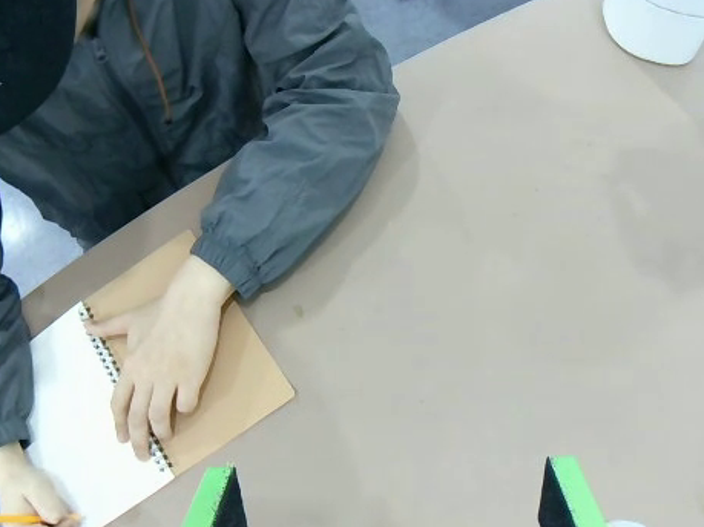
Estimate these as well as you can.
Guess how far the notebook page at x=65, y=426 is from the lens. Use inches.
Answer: 19.0
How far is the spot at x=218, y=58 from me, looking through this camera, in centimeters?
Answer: 53.8
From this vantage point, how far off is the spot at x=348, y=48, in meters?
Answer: 0.487
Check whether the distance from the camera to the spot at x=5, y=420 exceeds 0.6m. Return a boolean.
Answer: false
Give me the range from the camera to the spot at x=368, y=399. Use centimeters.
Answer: 47.7
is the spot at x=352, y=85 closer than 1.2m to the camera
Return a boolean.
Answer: true
